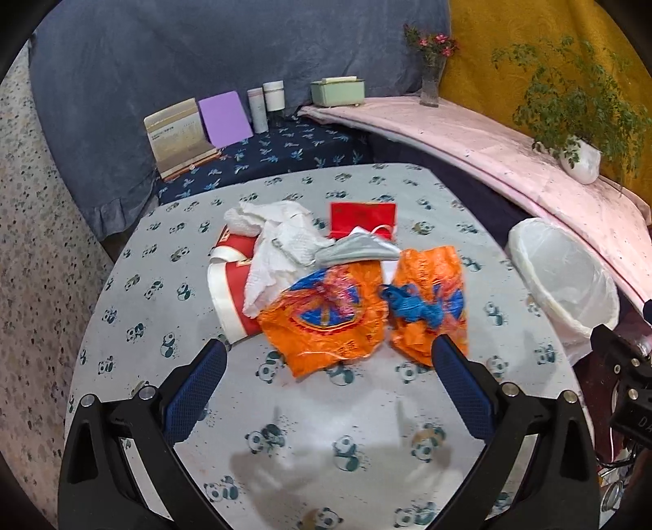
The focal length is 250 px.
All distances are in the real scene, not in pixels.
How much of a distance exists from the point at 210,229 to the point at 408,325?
34.8 centimetres

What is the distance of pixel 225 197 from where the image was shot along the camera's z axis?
47.2 cm

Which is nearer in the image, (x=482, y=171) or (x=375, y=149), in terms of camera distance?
(x=482, y=171)

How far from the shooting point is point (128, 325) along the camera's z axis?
26.4cm

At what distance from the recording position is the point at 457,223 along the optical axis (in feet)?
1.182

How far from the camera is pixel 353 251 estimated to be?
0.271 m

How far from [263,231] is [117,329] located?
26.5 centimetres

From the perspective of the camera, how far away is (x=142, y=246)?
393 millimetres

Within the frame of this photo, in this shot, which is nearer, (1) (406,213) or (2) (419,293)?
(2) (419,293)

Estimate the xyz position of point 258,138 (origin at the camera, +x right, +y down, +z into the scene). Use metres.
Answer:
(-0.255, -0.475, 0.832)

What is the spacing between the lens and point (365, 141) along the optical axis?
809mm

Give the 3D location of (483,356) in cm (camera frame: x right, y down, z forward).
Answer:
(16.3, 9.6, 21.2)

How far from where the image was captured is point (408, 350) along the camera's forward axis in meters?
0.215

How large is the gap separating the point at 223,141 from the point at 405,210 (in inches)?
29.55

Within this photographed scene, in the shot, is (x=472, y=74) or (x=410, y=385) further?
(x=472, y=74)

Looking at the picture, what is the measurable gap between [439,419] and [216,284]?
10.02 inches

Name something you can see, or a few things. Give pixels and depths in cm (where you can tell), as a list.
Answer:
- grey mask (359, 249): 27.3 cm
- green box (338, 92): 79.1 cm
- red packet (363, 218): 34.0 cm
- red-and-white carton (228, 277): 24.9 cm
- panda-print table (326, 416): 19.2 cm
- white-lined trash bin (562, 273)

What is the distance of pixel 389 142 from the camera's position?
0.776 meters
